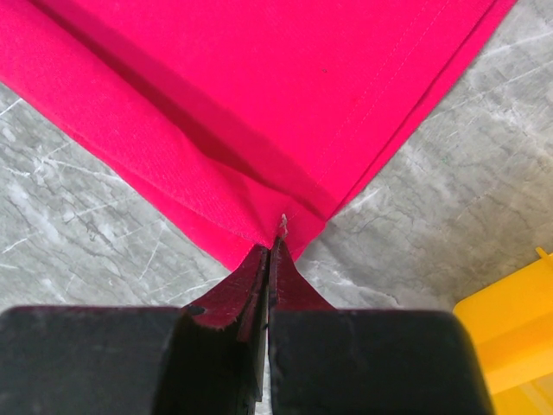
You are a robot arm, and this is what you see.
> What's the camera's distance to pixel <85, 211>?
21.6 centimeters
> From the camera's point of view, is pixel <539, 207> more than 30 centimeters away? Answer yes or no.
No
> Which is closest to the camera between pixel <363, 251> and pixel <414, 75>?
Pixel <414, 75>
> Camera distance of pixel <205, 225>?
18.4 centimeters
